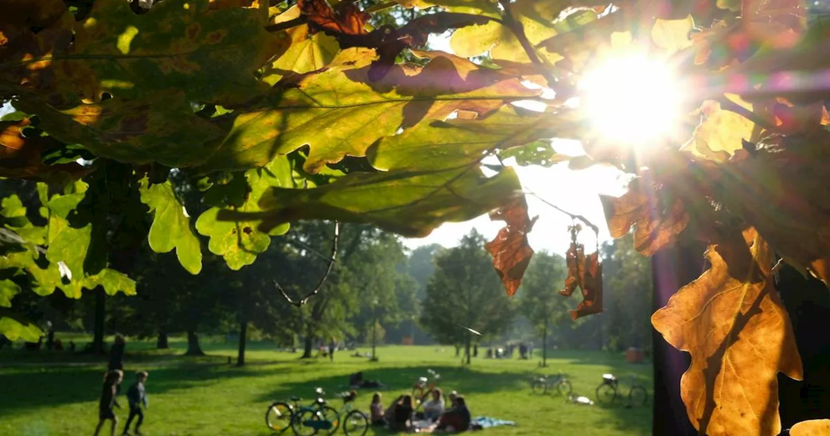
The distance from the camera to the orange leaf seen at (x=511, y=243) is 50.2 centimeters.
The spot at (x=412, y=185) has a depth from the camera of 40.0 centimeters.
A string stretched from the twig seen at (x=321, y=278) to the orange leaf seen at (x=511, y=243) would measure 26.8 centimeters.
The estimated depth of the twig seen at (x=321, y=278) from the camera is 73.3 centimeters.
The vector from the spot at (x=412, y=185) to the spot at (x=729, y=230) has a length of 15.1 centimeters.
